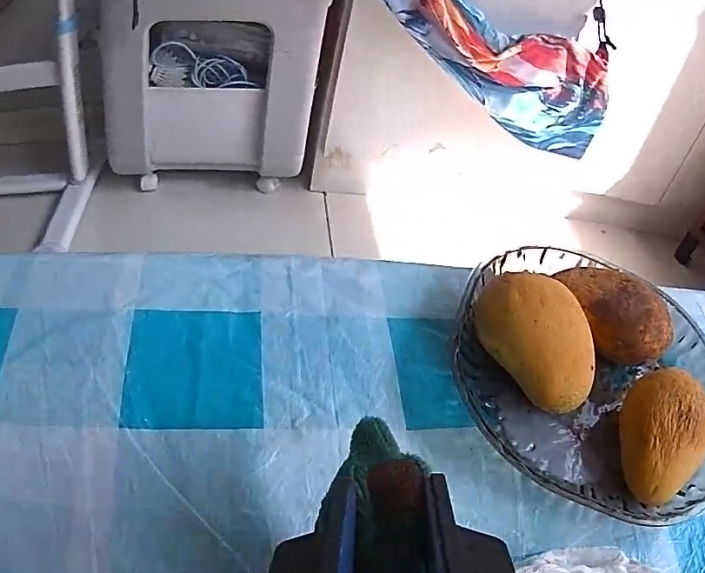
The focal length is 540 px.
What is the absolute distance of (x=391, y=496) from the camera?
11.1 centimetres

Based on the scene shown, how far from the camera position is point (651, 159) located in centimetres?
104.0

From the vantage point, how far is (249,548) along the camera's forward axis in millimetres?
160

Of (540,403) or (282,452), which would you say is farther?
(540,403)

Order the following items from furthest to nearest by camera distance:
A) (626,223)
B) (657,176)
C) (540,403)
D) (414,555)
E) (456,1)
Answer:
1. (626,223)
2. (657,176)
3. (456,1)
4. (540,403)
5. (414,555)

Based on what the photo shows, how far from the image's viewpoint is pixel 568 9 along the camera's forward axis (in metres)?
0.772

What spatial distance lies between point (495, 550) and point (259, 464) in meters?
0.113

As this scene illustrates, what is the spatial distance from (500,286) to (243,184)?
86.2 cm

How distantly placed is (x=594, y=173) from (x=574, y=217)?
14.1 centimetres

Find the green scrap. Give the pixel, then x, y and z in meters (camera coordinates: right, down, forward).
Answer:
(386, 540), at (0.007, 0.054, 0.106)

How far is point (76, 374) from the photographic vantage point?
0.192m

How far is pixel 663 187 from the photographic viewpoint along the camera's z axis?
110.4 cm

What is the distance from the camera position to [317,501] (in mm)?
176

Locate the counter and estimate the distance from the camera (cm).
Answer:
(38, 437), 17.0 cm

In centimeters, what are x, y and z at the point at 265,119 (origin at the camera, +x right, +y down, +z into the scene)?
(-15.2, -29.3, 89.7)

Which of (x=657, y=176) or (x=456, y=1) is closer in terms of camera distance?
(x=456, y=1)

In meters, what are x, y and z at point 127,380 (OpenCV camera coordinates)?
(-0.089, 0.035, 0.195)

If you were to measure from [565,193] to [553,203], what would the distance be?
0.037 metres

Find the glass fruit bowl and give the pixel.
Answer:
(691, 496)

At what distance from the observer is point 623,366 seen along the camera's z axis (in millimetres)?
234
